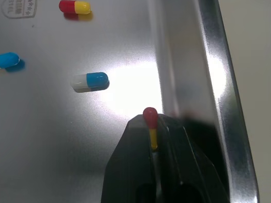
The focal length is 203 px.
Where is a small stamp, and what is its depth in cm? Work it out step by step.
Position in the image: (19, 4)
Endpoints: (1, 7), (36, 4)
Span in the image = √((36 - 1)² + (7 - 4)²) = 35 px
Physical span ≈ 2.3 cm
Distance from the camera = focal length × physical span / span in the image = 203 × 2.3 / 35 = 13.3 cm
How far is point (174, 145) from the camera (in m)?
0.073
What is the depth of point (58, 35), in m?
0.123
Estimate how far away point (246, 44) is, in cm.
11.8
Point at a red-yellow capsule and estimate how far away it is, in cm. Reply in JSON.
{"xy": [149, 117], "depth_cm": 9.9}
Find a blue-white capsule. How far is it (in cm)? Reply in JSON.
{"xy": [90, 82], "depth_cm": 10.7}
